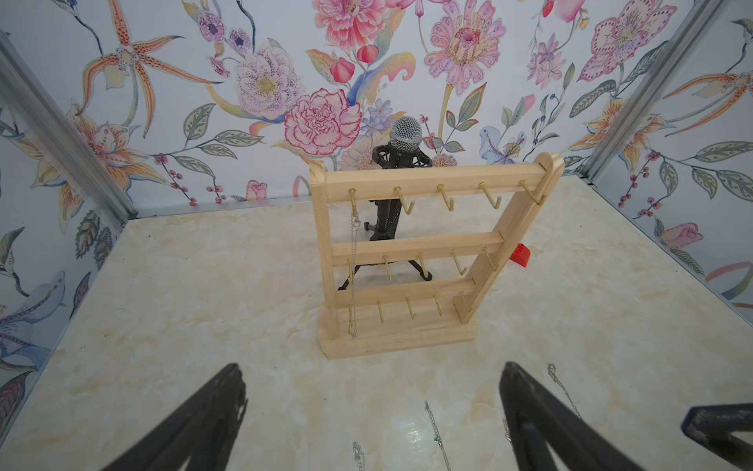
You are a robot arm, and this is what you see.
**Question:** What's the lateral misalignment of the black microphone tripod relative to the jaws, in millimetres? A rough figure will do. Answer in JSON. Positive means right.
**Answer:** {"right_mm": 28}

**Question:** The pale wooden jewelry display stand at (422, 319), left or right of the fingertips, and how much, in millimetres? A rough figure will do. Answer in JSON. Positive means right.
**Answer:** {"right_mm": 78}

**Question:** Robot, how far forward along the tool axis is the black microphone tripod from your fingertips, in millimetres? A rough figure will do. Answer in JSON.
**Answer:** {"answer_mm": 345}

